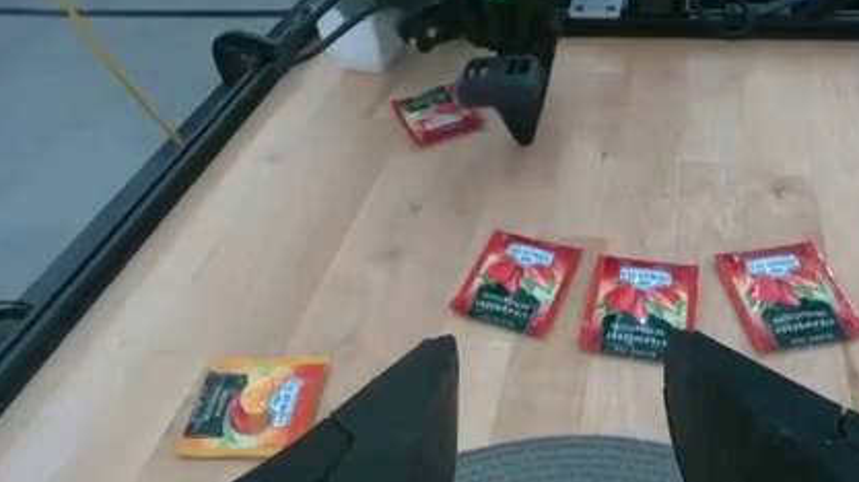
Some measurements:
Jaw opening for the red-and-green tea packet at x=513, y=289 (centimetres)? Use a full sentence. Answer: The red-and-green tea packet at x=513, y=289 has a width of 6.5 centimetres.
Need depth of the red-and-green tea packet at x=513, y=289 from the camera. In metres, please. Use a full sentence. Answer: The red-and-green tea packet at x=513, y=289 lies at roughly 0.435 metres from the camera.
